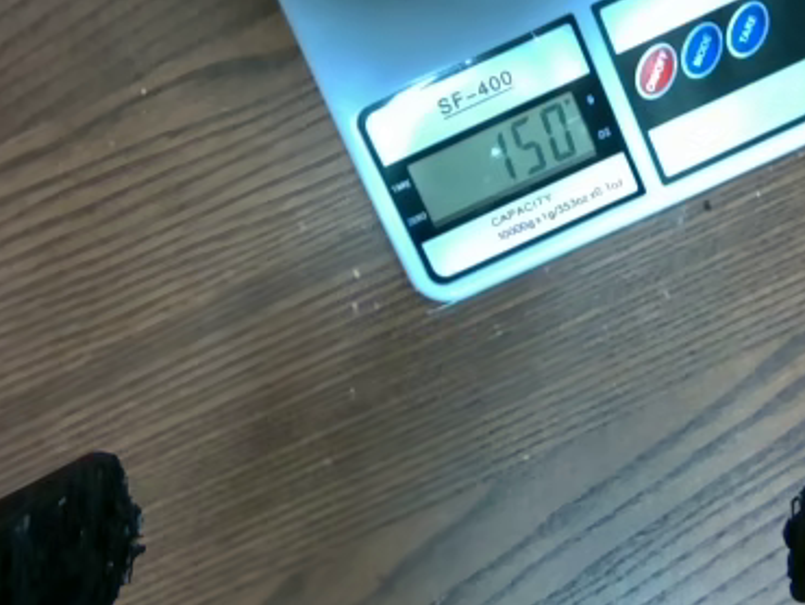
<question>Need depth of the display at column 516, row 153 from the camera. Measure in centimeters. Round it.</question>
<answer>21 centimeters</answer>
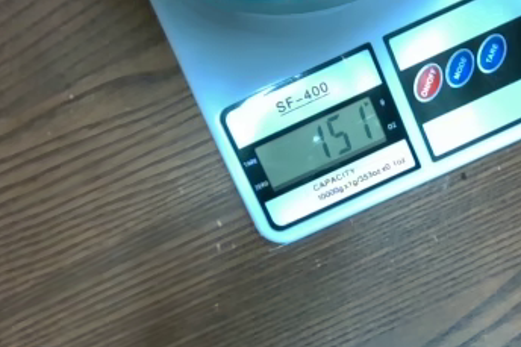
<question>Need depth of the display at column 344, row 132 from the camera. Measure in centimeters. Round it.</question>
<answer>21 centimeters</answer>
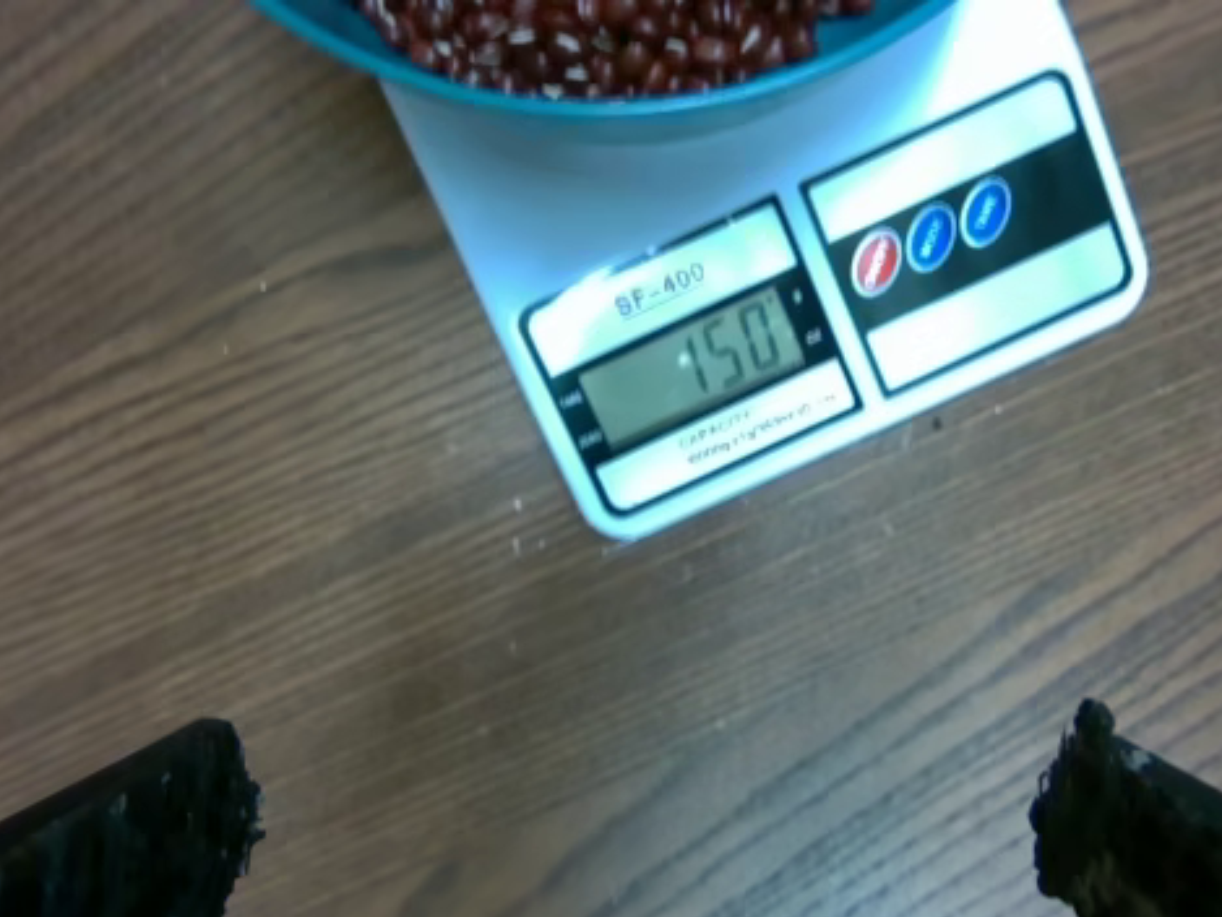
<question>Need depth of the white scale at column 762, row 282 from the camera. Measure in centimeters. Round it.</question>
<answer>20 centimeters</answer>
